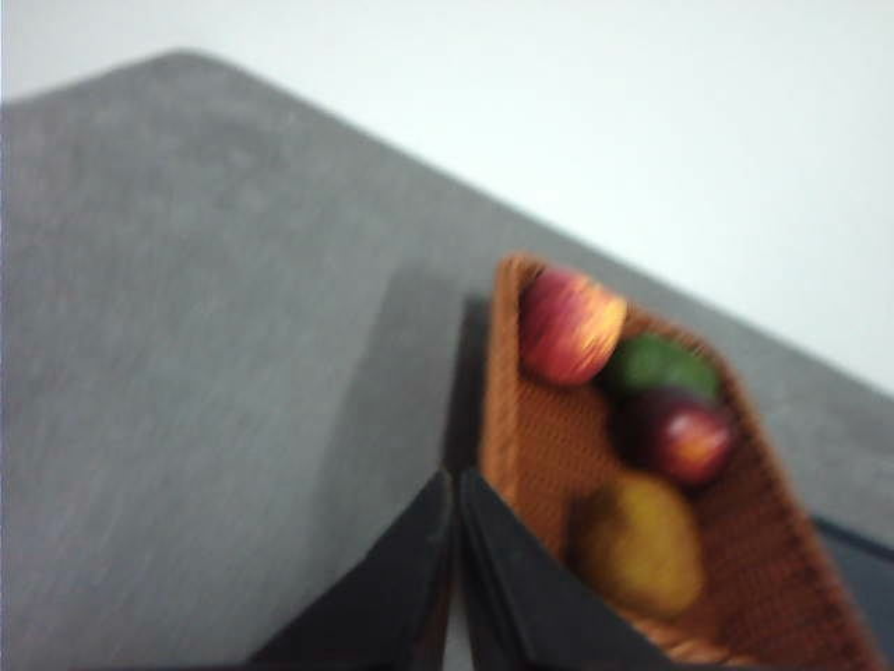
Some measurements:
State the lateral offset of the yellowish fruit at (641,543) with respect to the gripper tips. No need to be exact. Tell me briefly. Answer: 3 in to the right or so.
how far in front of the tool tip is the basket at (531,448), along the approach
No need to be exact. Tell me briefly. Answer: Roughly 9 in ahead of the tips.
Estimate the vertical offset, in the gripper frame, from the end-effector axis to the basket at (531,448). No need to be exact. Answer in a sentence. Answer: Go 5 in down.
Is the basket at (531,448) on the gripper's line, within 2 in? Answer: No.
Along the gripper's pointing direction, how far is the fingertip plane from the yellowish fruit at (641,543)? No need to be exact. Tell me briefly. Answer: Roughly 5 in ahead of the tips.
